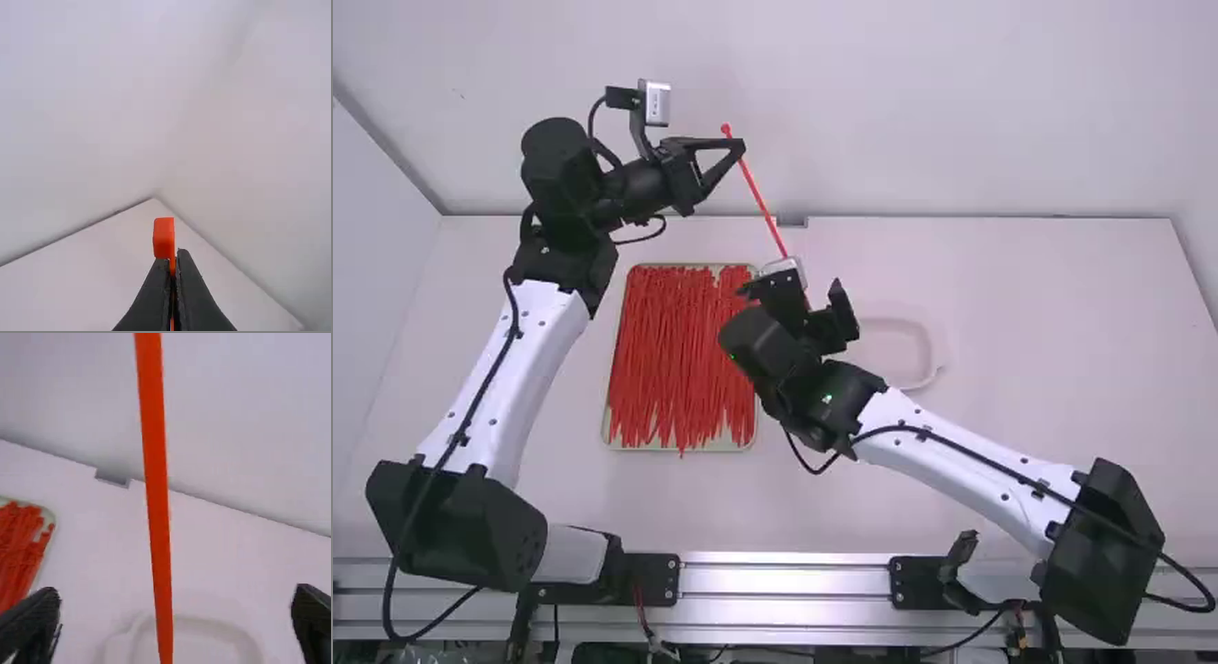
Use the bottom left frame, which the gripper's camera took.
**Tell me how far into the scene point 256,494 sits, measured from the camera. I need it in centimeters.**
58.7 centimeters.

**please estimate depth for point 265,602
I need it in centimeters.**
That's 45.4 centimeters.

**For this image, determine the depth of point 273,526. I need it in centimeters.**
Its depth is about 60.3 centimeters.

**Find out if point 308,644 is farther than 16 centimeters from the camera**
no

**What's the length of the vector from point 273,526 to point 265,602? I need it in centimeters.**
Approximately 20.3 centimeters.

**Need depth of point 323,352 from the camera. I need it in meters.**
It's roughly 0.386 meters from the lens.

